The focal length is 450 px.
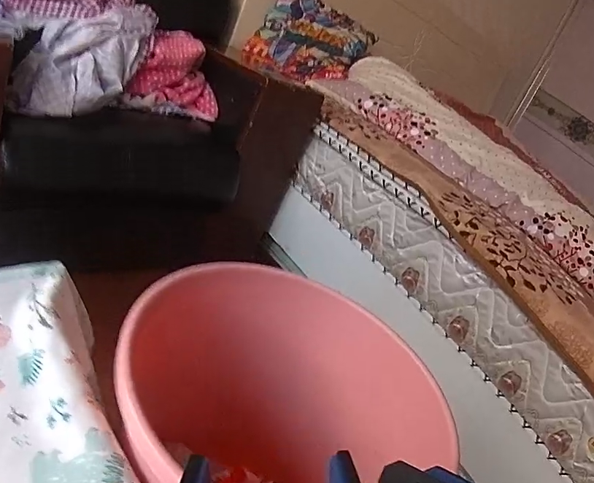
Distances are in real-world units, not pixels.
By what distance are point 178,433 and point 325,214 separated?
2.775ft

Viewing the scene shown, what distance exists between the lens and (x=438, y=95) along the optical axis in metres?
1.752

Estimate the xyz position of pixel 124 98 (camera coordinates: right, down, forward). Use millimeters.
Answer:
(-386, -350, 960)

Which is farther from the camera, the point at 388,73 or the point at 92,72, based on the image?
the point at 388,73

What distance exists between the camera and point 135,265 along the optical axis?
1024 millimetres

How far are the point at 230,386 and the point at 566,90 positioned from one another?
10.619ft

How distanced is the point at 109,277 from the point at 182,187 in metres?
0.278

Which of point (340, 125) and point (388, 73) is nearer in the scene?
point (340, 125)

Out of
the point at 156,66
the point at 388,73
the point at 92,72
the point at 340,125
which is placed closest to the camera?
the point at 92,72

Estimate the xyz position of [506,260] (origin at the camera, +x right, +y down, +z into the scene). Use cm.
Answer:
(40.5, 1.8, 80.8)

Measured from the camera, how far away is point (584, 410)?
0.643 metres

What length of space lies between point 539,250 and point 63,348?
985 millimetres

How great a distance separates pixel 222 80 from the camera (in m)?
1.116

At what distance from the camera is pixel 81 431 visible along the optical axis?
0.195 meters

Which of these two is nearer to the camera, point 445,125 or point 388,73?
point 445,125

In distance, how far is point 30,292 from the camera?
25.9 cm

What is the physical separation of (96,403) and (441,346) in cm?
79.0

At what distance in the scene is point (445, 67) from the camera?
2.135m

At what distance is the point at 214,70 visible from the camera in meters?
1.138

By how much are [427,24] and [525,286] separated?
1.597 m

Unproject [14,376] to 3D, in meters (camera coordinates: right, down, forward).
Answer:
(-0.162, 0.068, 0.212)

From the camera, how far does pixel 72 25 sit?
95.0cm

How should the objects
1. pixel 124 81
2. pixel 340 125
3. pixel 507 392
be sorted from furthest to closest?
pixel 340 125
pixel 124 81
pixel 507 392
